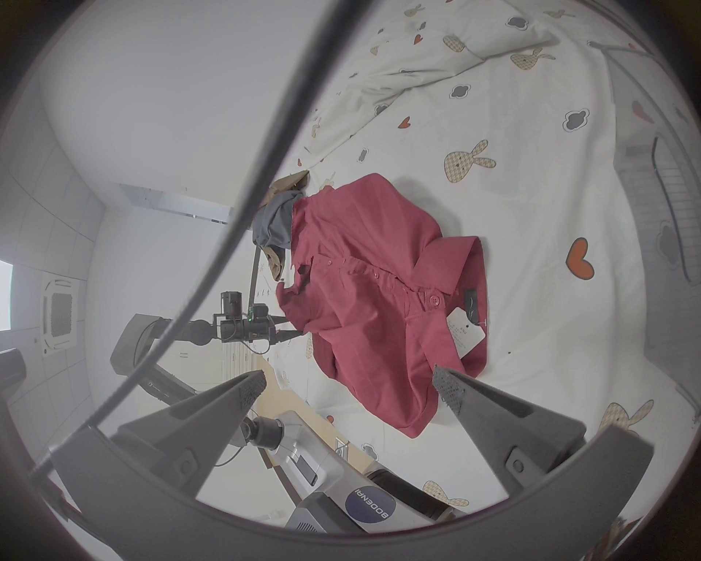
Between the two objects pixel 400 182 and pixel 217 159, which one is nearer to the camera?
pixel 400 182

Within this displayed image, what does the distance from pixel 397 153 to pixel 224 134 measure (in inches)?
54.92

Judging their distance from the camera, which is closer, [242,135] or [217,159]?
[242,135]

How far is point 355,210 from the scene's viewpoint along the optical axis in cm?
31.0

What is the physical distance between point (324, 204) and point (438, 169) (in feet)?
0.824

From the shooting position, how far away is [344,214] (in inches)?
13.75

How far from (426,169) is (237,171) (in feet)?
5.816

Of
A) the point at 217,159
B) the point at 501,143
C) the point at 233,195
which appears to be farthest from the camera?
the point at 233,195

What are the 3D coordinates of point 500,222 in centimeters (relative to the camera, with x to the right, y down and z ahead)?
(18.6, -7.2, 19.0)

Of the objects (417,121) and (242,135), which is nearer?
(417,121)

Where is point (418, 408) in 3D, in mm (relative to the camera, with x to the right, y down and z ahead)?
(79, 147, 186)

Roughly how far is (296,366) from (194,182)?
7.186 feet

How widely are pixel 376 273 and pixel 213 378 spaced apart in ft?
9.913

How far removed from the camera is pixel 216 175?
1.419 m

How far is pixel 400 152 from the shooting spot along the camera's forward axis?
34.2 cm

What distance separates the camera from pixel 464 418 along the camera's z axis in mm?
64

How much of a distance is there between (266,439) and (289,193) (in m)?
0.824

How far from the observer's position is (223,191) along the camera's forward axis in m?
1.719

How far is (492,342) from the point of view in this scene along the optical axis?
181mm

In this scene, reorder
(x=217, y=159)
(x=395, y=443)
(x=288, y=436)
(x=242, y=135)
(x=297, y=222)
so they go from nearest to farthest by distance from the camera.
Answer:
1. (x=395, y=443)
2. (x=288, y=436)
3. (x=297, y=222)
4. (x=242, y=135)
5. (x=217, y=159)

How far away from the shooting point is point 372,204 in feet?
0.950

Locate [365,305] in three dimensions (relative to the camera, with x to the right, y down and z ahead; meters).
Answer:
(0.023, 0.037, 0.285)

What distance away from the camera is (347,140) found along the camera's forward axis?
0.537 metres
